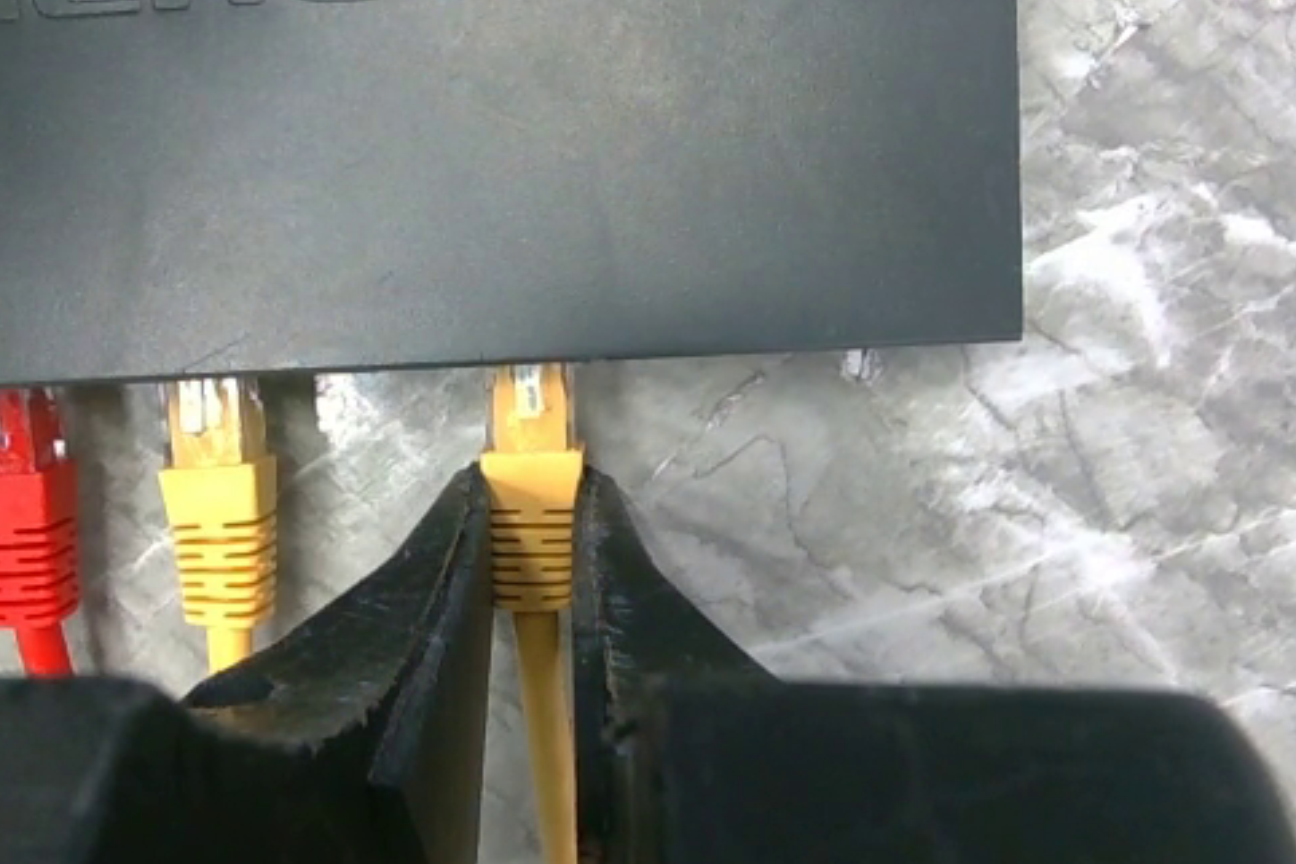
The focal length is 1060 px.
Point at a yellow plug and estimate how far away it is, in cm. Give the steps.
Pixel: (218, 478)
Opposite edges: (170, 525), (275, 525)
Apparent span = 275 - 170 = 105 px
Real span ~ 1.3 cm
Depth = focal length * real span / apparent span = 1060 * 1.3 / 105 = 13.1 cm
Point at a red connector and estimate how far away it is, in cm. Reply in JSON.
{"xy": [17, 495], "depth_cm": 13.8}
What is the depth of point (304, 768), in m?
0.048
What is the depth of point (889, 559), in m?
0.151
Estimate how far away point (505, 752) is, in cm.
15.5
